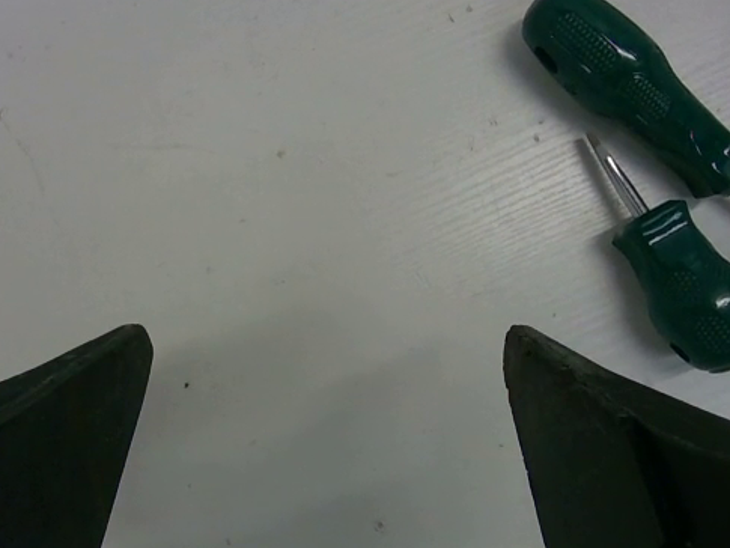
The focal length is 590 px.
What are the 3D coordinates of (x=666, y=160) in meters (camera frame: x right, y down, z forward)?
(0.108, -0.041, 0.213)

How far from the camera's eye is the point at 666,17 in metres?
0.226

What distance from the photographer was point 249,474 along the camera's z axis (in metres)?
0.232

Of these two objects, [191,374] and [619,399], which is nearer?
[619,399]

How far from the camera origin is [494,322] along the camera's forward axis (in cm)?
22.8

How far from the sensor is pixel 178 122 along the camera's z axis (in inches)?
9.37

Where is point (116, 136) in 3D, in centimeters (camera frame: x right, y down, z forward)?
(-10.3, -5.7, 24.0)

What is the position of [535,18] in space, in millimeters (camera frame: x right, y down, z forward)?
(59, -89, 207)

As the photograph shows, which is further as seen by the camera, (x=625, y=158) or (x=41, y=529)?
(x=625, y=158)

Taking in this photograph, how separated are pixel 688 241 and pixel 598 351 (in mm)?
51

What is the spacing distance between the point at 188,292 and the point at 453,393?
11.2cm

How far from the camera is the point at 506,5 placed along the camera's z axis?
23.1 cm

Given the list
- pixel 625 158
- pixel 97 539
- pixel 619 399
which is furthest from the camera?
pixel 625 158

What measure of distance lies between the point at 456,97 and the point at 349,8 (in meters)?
0.056

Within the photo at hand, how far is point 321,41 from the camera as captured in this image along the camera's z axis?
0.771ft

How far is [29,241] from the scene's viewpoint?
24.1 cm

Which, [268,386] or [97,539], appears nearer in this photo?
[97,539]

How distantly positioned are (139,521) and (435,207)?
6.85 inches

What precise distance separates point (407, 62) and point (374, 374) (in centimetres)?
12.3

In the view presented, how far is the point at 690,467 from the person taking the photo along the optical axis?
6.9 centimetres

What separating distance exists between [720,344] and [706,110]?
0.263ft

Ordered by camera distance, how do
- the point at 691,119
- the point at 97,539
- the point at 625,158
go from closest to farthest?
the point at 97,539 → the point at 691,119 → the point at 625,158

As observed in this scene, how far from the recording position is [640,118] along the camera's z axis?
8.09 inches
